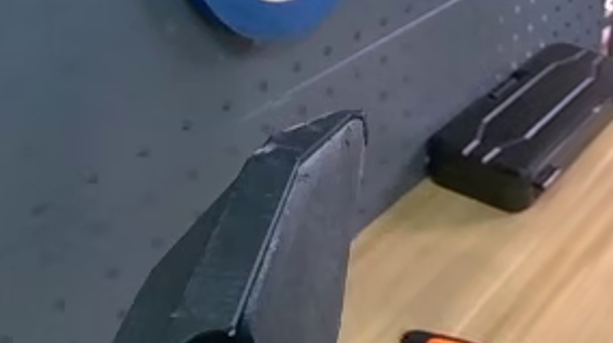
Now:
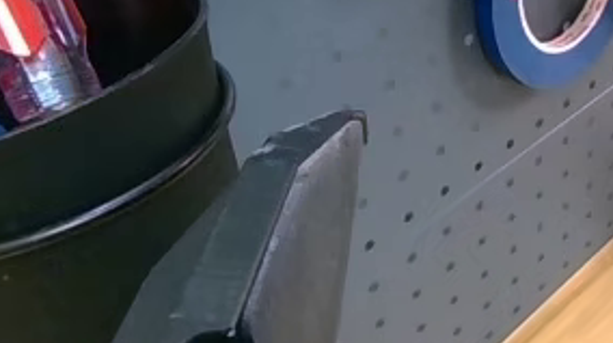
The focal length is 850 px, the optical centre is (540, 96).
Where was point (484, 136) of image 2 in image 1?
[192, 93]
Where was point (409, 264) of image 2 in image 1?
[96, 234]
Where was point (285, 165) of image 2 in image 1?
on the gripper
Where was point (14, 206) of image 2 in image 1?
out of view
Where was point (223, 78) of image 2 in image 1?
out of view
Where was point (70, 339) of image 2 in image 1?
out of view
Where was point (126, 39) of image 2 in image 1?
out of view
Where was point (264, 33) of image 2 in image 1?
out of view
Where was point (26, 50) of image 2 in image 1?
out of view
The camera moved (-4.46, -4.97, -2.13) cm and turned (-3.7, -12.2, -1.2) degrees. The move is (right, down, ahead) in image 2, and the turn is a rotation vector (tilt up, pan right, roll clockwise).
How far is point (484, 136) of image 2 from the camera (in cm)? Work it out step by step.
Same point in image 1: (192, 93)
Lens distortion: small
Corrected for the turn = (192, 93) rotated by (3.7, 12.2, 1.2) degrees = (389, 35)
Disparity in y = 35 - 136 = -101 px
Pixels from centre = 35 - 96 = -61 px
Depth = (focal length * move down - pixels from centre * move ahead) / disparity = (850 * (-4.97) - (-61) * (-2.13)) / (-101) = (-4224.5 - 129.93) / (-101) = -4354.43 / (-101) = 43.1 cm
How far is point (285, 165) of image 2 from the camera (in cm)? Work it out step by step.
Same point in image 1: it moves with the camera, so can't triangulate
Estimated depth ~ 10.2 cm
